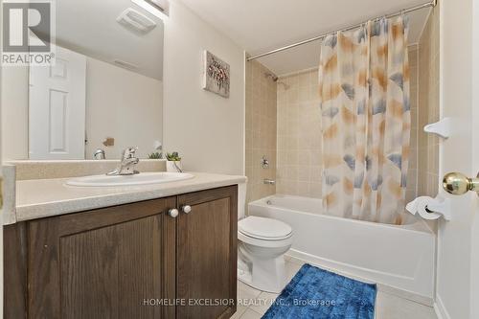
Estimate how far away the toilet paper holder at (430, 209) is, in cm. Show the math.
Edge pixels: (405, 207), (450, 208)
Actual size ≈ 25.6 cm
Size in pixels = √((450 - 405)² + (208 - 207)²) = 45 px
Focal length ≈ 210 px
Depth = focal length × actual size / size in pixels = 210 × 25.6 / 45 = 119.5 cm
